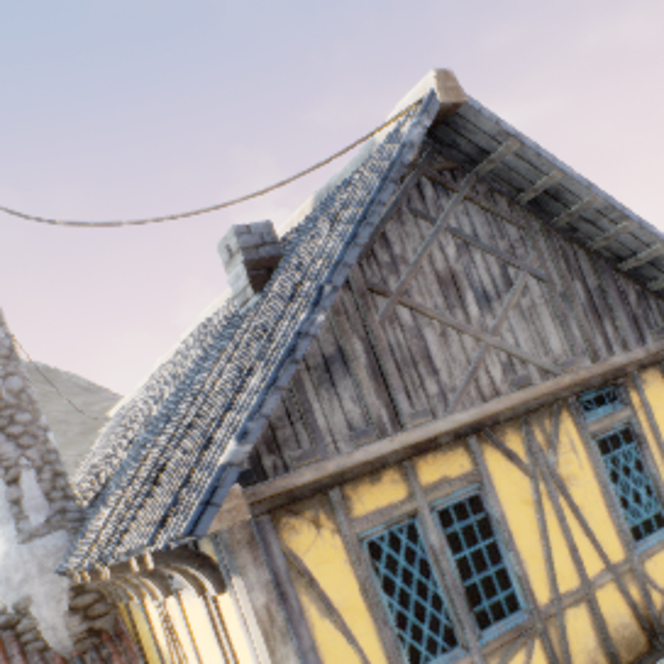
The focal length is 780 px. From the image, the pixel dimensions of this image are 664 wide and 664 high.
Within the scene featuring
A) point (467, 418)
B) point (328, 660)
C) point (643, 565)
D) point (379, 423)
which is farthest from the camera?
point (643, 565)

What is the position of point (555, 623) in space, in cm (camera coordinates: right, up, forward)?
(212, -277, 708)

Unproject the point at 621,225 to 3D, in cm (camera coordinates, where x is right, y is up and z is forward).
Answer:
(297, 106, 800)

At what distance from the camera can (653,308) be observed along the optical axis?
8.70m

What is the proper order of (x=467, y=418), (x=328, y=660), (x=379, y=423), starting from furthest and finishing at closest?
1. (x=467, y=418)
2. (x=379, y=423)
3. (x=328, y=660)

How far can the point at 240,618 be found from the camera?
240 inches

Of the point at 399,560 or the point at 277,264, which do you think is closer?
the point at 399,560

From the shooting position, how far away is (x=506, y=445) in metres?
7.47

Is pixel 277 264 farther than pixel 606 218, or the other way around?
pixel 277 264

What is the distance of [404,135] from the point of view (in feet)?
22.6

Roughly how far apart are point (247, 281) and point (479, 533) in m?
3.70

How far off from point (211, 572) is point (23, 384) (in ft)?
17.6

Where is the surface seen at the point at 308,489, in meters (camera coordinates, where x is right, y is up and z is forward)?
(-0.18, -1.31, 6.33)

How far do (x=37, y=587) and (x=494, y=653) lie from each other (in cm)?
564

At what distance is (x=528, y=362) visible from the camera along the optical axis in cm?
758

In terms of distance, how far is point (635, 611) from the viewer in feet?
24.8

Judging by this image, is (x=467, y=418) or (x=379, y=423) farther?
(x=467, y=418)

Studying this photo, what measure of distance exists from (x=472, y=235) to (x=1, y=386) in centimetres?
632

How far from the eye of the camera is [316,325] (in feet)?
19.1

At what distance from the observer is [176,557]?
6.12 meters

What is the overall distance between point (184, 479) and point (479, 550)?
9.22 feet

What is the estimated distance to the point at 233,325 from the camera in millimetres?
9091

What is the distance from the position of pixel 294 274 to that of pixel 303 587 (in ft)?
9.56
